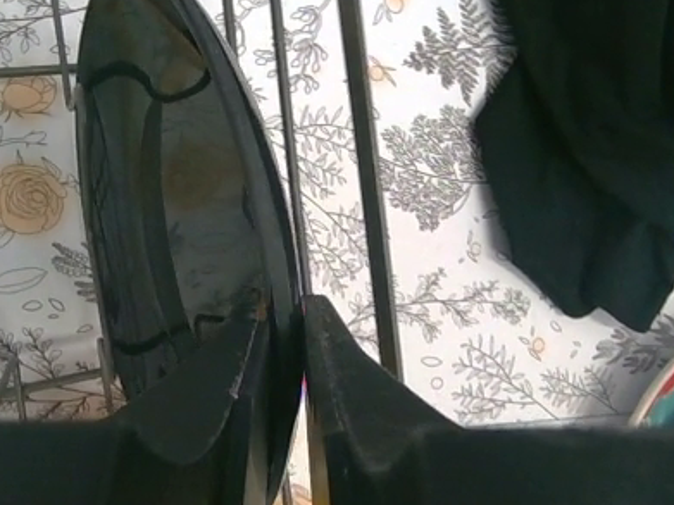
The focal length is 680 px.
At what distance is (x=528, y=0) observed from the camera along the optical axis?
0.31 metres

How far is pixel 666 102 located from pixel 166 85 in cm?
24.8

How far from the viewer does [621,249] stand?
13.46 inches

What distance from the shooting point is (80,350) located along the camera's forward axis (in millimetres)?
256

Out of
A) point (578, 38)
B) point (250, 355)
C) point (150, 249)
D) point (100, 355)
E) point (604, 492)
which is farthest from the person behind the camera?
point (578, 38)

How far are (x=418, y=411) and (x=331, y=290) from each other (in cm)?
21.7

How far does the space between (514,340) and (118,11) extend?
0.26 meters

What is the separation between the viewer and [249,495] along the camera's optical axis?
0.10m

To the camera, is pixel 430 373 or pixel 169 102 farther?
pixel 430 373

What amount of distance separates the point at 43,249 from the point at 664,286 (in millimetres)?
301

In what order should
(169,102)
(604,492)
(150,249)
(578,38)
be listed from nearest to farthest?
(604,492) < (169,102) < (150,249) < (578,38)

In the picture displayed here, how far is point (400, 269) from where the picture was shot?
0.32 metres

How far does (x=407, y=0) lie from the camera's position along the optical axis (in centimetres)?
30.5

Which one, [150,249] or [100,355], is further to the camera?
[100,355]

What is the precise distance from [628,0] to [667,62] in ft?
0.11

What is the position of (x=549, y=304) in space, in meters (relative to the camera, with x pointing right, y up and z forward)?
(0.108, -0.026, 0.354)

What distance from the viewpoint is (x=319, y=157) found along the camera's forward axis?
29.3 centimetres

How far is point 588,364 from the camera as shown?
36.8 centimetres

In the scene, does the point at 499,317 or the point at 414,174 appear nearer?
the point at 414,174

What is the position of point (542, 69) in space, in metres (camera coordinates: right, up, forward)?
(0.095, 0.085, 0.317)

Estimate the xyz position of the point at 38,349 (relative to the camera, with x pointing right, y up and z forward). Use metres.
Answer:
(-0.113, -0.036, 0.250)

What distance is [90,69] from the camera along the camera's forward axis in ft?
0.60

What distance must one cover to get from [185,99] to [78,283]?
136mm
